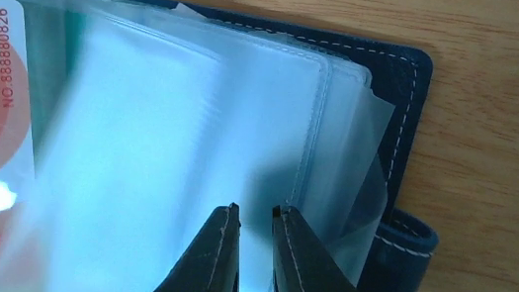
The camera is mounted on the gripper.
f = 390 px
the card holder located at (399, 67) left/right from fingers = Right by 3.4 cm
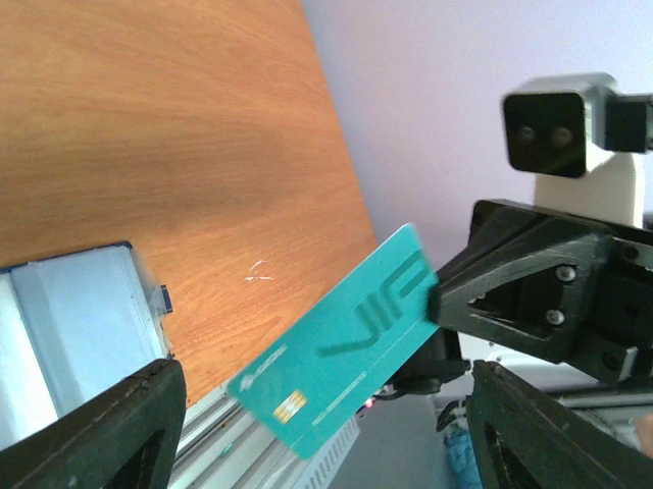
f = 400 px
the teal credit card located at (316, 376) left/right from fingers = Left by 0.4 cm
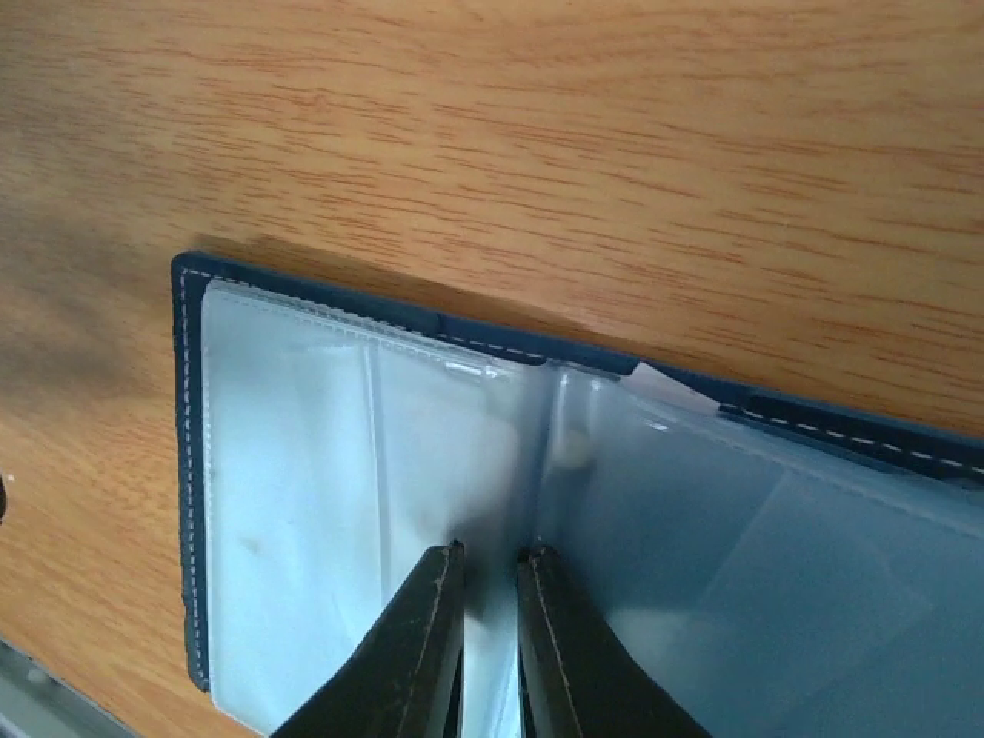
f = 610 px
the card holder located at (777, 577) left/right from fingers = Right by 3.4 cm
